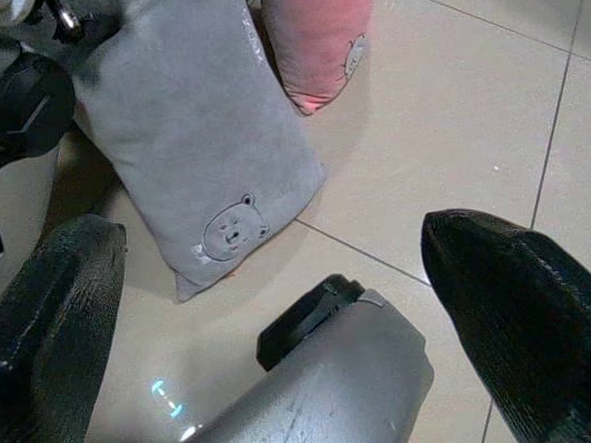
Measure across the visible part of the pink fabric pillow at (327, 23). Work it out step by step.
True size ≈ 14.0 cm
Endpoints: (264, 23), (368, 23)
Size in the image = 368 - 264 = 104 px
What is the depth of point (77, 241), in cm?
8.0
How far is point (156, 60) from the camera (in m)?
0.404
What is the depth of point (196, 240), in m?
0.519
